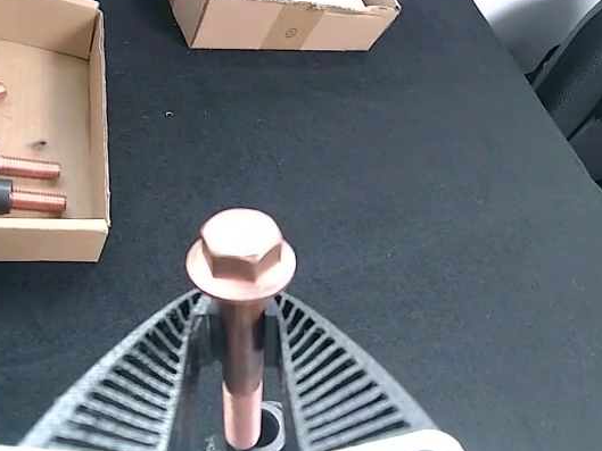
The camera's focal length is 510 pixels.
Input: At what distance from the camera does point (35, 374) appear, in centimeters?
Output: 23.0
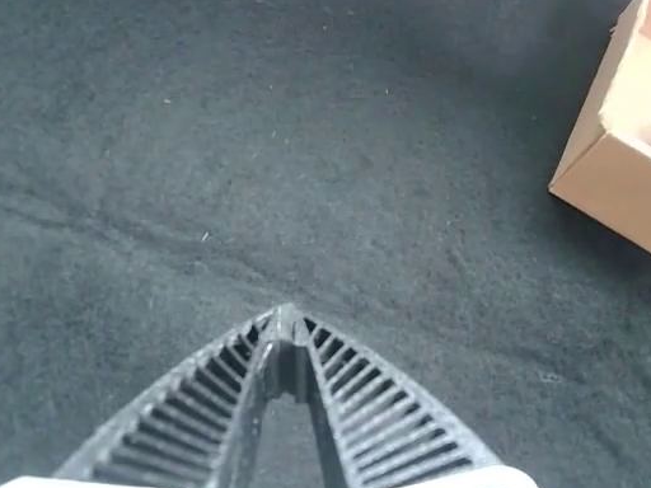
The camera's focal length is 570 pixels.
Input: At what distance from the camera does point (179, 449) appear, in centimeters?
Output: 8.8
